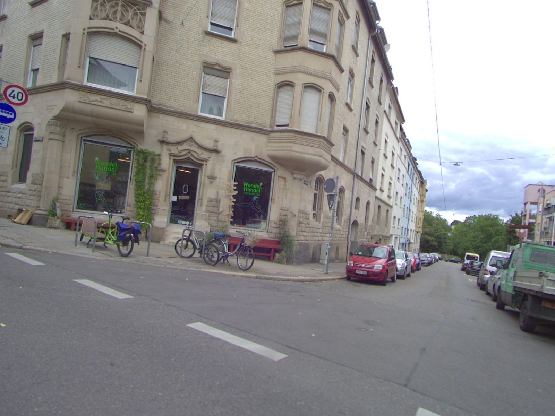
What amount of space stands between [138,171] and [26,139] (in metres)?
4.71

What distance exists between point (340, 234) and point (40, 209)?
15.1m

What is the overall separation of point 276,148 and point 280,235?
364 cm

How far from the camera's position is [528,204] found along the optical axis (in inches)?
1814

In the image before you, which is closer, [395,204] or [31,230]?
[31,230]

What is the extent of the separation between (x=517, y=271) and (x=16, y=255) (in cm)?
1238

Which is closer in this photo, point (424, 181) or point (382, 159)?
point (382, 159)

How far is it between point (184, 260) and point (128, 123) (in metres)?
5.93

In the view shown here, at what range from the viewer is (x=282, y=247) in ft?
48.4

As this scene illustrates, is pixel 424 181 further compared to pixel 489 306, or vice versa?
pixel 424 181

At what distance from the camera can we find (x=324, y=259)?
1794cm

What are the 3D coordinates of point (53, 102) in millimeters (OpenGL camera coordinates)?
(-7902, 3612, -12759)

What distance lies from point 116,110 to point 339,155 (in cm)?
1173

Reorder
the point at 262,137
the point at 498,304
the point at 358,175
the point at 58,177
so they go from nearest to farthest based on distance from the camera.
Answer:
the point at 498,304 < the point at 58,177 < the point at 262,137 < the point at 358,175

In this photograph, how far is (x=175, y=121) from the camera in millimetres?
14072

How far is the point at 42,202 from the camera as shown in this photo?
12.8m

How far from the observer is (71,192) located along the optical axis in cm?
1318

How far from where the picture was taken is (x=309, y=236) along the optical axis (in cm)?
1676

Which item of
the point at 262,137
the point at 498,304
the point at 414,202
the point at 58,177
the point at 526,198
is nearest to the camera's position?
the point at 498,304

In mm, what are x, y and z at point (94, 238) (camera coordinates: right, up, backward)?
(-4826, -787, -9358)

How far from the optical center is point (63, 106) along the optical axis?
12361 millimetres

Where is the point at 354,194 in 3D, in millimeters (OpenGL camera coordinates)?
(5305, 905, -23248)

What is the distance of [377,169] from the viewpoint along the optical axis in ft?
96.3
